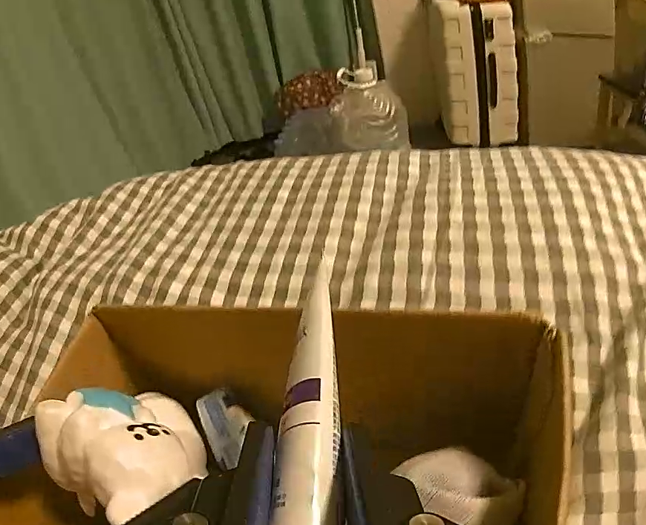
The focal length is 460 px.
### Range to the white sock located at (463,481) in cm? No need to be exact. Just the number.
14

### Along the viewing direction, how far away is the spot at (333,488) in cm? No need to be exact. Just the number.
10

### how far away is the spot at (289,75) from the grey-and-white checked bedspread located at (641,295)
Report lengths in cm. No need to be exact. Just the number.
209

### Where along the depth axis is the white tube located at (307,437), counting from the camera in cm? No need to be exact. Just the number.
11

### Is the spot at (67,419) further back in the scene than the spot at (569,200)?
No.

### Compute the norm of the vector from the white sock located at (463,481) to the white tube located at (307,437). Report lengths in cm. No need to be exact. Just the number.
7

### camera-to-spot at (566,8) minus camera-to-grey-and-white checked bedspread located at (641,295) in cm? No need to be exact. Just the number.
108

